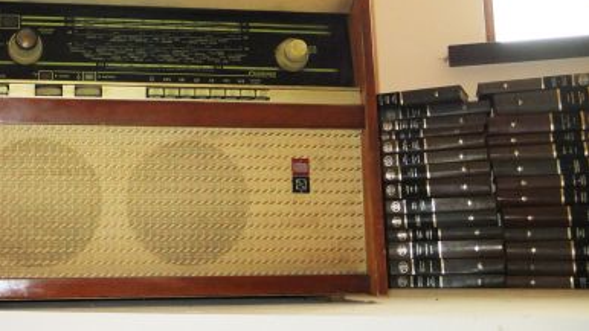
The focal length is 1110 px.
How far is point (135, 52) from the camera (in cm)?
180.7
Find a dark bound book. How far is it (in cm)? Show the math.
Location: (447, 266)
Opposite edges: (388, 266), (504, 266)
Size in the image = 504 − 388 = 116 px
Real size ≈ 20.2 cm
Distance from the camera = focal length × real size ÷ size in the image = 1110 × 20.2 ÷ 116 = 193.3 cm
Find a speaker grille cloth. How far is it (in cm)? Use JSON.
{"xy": [151, 203], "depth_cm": 176.1}
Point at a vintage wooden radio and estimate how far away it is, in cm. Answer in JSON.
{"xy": [156, 112], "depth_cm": 177.4}
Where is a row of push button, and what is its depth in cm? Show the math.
Location: (206, 93)
Opposite edges: (148, 92), (269, 95)
Size in the image = √((269 − 148)² + (95 − 92)²) = 121 px
Real size ≈ 19.5 cm
Distance from the camera = focal length × real size ÷ size in the image = 1110 × 19.5 ÷ 121 = 178.9 cm
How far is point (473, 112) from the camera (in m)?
1.980
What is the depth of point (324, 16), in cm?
188.0
